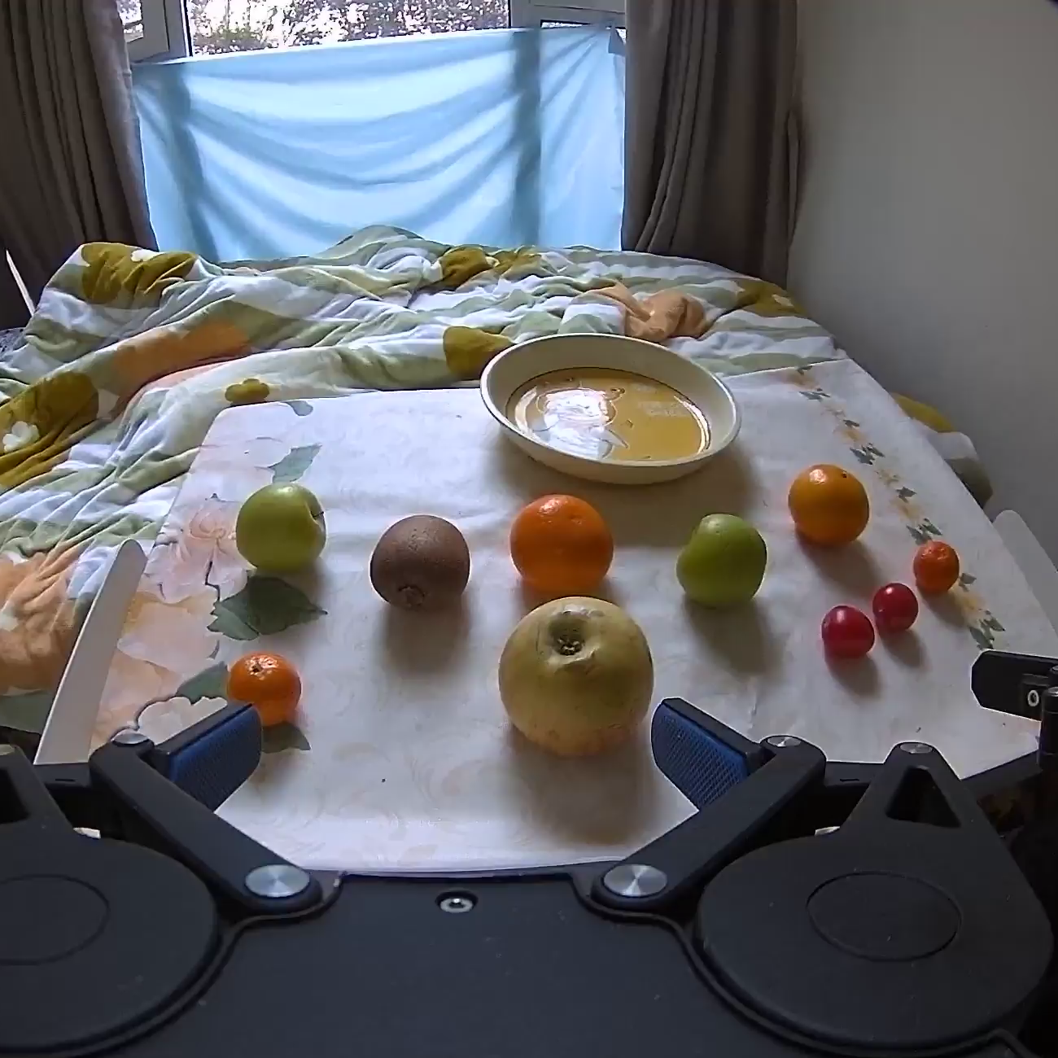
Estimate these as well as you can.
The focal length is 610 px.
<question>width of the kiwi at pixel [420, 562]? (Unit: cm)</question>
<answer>5.3 cm</answer>
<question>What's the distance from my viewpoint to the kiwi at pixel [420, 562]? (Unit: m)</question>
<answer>0.313 m</answer>
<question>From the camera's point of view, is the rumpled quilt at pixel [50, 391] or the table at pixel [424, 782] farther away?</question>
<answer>The rumpled quilt</answer>
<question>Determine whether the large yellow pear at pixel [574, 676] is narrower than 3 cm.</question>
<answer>No</answer>
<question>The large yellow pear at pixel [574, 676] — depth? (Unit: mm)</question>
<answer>240 mm</answer>
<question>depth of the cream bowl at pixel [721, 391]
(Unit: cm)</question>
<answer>43.5 cm</answer>
